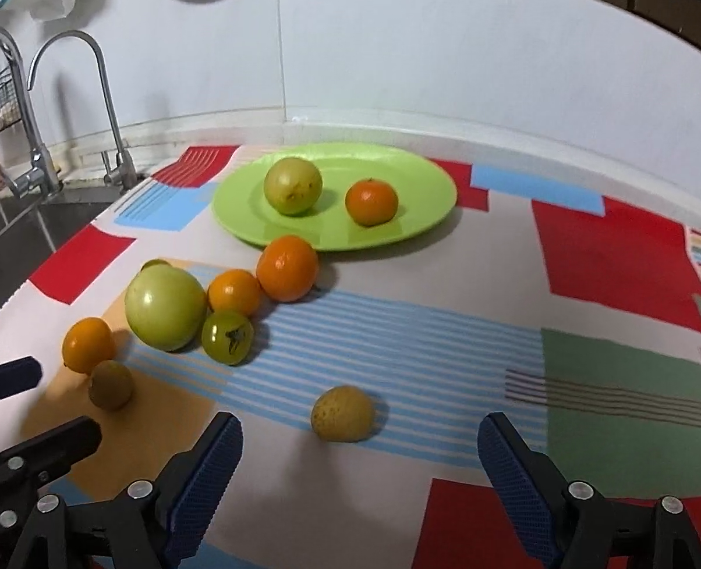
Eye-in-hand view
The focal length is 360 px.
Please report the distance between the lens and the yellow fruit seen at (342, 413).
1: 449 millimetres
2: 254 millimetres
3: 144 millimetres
3: 144 millimetres
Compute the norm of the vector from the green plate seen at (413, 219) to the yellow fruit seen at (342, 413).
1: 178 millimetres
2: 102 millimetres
1: 178 millimetres
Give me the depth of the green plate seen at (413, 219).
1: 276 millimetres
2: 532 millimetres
1: 276 millimetres
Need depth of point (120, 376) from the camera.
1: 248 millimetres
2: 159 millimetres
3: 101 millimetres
2: 159 millimetres
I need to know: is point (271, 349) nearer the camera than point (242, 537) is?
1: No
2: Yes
1: No
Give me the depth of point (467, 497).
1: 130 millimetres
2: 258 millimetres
1: 130 millimetres
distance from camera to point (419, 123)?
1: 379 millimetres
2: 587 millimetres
1: 379 millimetres
